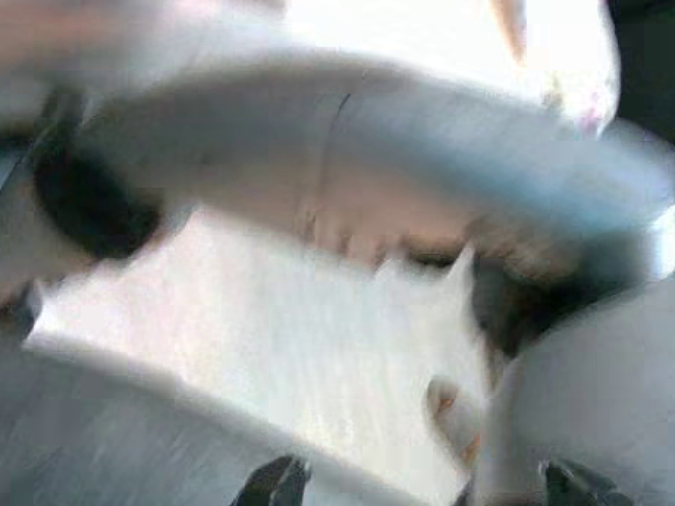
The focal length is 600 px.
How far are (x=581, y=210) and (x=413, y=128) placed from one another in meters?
0.067

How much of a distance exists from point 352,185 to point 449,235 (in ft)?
0.145

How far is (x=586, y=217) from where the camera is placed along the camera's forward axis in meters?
0.207

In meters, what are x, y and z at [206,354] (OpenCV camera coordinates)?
(-0.193, 0.150, 0.890)

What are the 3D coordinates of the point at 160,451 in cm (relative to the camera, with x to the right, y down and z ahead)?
(-4.8, 5.4, 16.3)

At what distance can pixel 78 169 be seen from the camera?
32.0cm

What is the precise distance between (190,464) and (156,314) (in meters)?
0.720

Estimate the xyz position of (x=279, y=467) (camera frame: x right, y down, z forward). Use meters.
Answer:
(-0.010, 0.036, 0.100)

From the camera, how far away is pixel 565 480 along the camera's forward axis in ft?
0.344

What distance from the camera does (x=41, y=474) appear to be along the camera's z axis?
0.165 meters

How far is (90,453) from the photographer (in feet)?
0.545

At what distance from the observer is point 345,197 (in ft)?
0.827

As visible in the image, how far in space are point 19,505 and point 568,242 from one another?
193 mm

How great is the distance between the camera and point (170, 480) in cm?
15.6

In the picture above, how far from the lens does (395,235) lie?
0.256 meters

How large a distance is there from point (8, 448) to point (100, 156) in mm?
173

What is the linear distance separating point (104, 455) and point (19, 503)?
25 mm

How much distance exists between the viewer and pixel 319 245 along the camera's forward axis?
0.290 metres
